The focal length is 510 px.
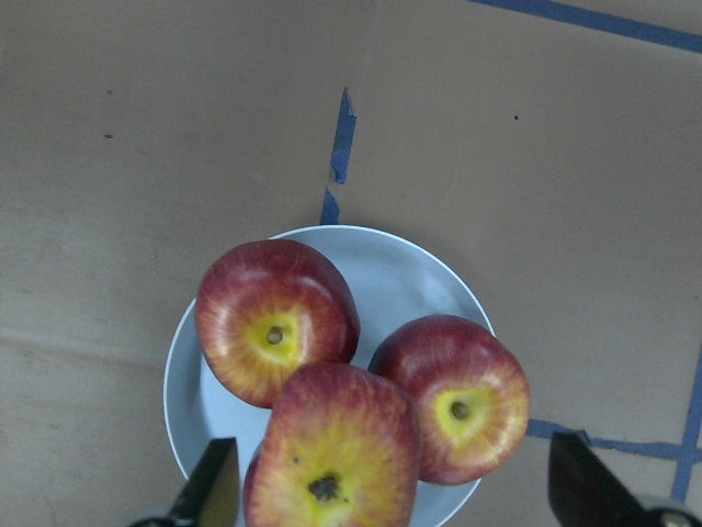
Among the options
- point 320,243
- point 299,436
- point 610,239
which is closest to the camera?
point 299,436

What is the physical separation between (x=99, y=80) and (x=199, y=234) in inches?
3.89

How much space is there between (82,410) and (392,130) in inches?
9.20

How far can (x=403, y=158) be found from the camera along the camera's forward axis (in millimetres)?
284

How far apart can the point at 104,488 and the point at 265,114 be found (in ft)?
0.75

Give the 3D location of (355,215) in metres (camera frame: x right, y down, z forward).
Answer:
(-0.001, -0.025, 0.284)

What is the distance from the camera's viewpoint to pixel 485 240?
0.945ft

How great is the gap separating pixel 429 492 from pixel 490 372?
0.10 m

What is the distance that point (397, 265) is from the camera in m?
0.28

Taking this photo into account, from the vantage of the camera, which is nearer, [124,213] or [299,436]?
[299,436]

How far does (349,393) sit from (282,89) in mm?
180

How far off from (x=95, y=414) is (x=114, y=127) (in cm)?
16.0

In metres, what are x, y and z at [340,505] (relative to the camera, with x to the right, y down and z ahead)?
(-0.005, 0.079, 0.162)

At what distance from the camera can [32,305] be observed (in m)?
0.28

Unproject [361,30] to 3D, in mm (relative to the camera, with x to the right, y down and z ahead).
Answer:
(2, -127, 279)

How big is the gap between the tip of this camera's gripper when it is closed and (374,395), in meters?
0.02

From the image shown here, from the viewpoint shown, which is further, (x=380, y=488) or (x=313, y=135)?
(x=313, y=135)

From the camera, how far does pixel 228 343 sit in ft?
0.71

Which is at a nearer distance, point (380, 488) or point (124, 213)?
point (380, 488)

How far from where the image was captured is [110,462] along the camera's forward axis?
0.29m

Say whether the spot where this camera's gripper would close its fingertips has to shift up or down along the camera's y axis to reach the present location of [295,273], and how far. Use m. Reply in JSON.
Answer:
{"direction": "up", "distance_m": 0.054}

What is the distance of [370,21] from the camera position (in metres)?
0.28

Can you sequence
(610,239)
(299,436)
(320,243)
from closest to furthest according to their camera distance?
(299,436), (320,243), (610,239)

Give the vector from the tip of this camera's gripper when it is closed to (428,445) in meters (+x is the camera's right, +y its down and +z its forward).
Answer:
(0.020, 0.021, 0.062)

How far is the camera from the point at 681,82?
28.8 centimetres

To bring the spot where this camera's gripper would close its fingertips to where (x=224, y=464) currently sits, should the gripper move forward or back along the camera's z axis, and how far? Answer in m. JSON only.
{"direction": "back", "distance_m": 0.030}

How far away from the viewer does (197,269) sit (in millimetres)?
283
